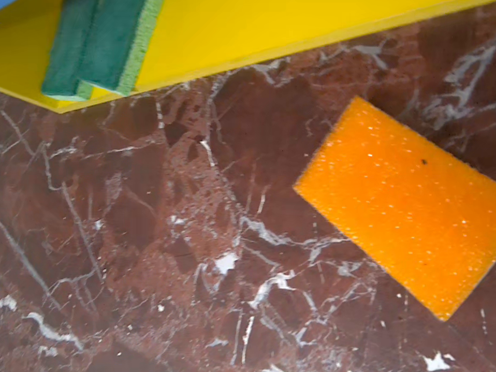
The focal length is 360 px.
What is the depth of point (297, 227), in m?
0.26
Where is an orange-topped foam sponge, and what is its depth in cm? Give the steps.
Pixel: (420, 211)
Endpoints: (331, 133), (491, 266)
Size in the image = √((491 - 331)² + (266 - 133)²) = 208 px
Physical size ≈ 11.2 cm
Distance = focal length · physical size / size in the image = 360 · 11.2 / 208 = 19.4 cm
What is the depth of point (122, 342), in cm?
33.2
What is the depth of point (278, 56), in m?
0.29
